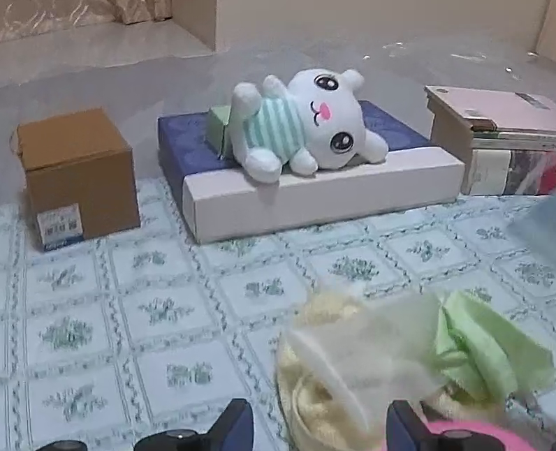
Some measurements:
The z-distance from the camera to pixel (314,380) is 0.36 m.
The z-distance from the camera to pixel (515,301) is 0.50 m.
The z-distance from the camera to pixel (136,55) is 1.40 m.
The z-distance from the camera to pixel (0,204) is 0.64 m.
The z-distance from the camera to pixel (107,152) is 0.55 m.
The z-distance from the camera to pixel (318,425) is 0.34 m.
